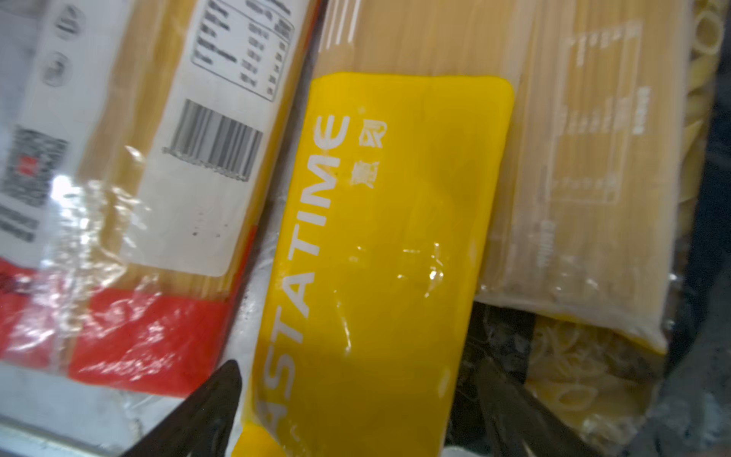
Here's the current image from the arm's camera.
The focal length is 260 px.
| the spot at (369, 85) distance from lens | 3.6 in |
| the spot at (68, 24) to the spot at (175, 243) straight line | 3.0 in |
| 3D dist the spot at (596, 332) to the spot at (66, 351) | 7.5 in |
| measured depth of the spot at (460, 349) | 3.2 in |
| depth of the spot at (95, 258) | 3.4 in |
